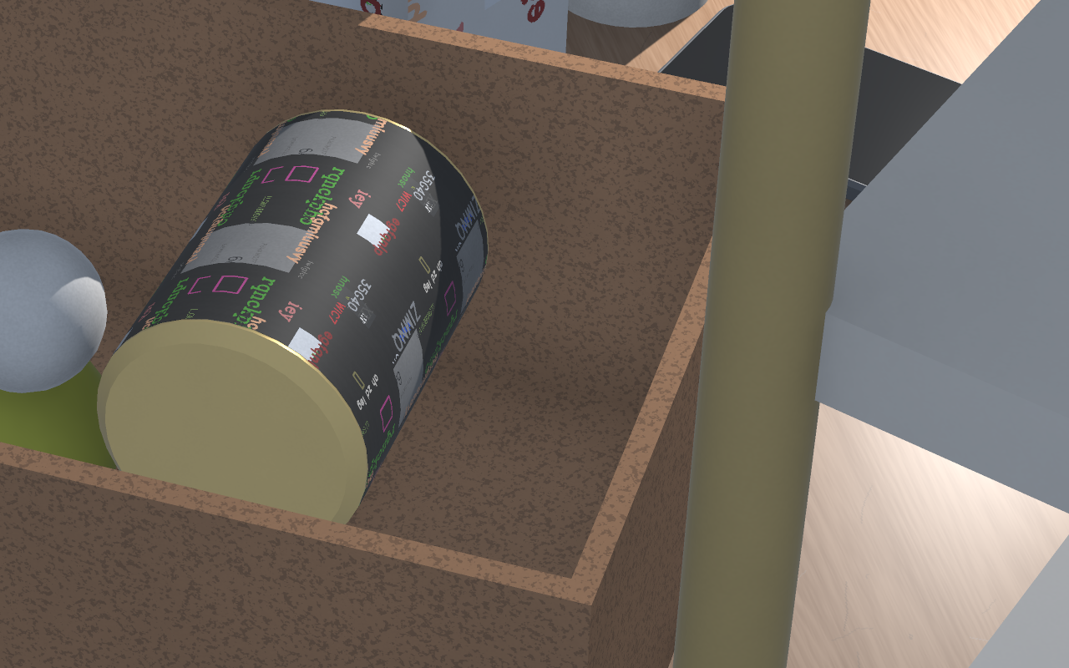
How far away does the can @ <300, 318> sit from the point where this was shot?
32.0 inches
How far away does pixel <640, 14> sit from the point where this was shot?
43.3 inches
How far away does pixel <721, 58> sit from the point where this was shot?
42.5 inches
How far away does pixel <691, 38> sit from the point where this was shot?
42.8 inches
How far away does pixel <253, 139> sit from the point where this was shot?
36.8 inches
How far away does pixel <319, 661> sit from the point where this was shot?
30.4 inches
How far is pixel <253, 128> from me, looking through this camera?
36.7 inches
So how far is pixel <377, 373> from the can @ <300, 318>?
1.0 inches
